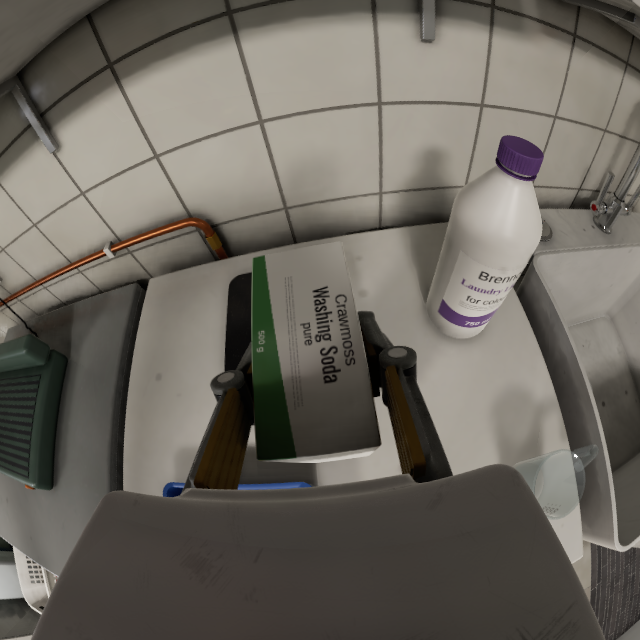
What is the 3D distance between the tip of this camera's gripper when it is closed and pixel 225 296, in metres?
0.295

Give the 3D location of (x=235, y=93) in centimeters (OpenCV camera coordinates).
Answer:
(-9.9, -26.5, 26.0)

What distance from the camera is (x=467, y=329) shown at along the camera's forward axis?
31.4cm

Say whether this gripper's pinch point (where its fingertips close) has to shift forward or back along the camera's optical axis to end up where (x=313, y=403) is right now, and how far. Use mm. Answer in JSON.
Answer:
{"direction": "back", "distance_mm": 57}

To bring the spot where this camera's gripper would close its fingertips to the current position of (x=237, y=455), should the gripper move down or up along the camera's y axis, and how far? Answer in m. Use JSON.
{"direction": "down", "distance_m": 0.036}

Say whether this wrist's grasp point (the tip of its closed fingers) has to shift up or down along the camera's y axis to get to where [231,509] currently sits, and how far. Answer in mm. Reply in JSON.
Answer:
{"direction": "down", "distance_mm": 19}

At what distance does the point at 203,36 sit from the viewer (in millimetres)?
188

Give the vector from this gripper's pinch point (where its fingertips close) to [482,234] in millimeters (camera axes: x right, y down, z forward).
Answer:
(132, -85, 30)

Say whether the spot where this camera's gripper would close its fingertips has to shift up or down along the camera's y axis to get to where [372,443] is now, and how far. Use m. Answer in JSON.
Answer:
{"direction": "down", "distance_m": 0.030}

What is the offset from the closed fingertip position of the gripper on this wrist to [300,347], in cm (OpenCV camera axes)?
(-0.6, -0.5, -4.5)

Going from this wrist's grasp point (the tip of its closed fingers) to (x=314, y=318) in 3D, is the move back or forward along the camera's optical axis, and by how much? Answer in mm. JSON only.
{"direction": "back", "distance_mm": 39}

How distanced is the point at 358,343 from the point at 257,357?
45 mm

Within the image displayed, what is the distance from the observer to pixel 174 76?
222 millimetres

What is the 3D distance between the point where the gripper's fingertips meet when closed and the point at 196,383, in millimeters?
259

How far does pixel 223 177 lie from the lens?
1.191 feet

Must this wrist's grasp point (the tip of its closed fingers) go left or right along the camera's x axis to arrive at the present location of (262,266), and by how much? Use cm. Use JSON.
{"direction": "left", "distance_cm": 2.8}

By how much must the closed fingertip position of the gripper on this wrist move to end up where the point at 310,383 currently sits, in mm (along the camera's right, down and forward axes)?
(-1, 9, -53)

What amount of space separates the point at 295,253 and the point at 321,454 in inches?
3.95

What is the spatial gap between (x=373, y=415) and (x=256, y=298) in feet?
0.257

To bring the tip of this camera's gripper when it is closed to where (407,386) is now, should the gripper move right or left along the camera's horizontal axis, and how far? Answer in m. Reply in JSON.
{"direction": "right", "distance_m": 0.035}
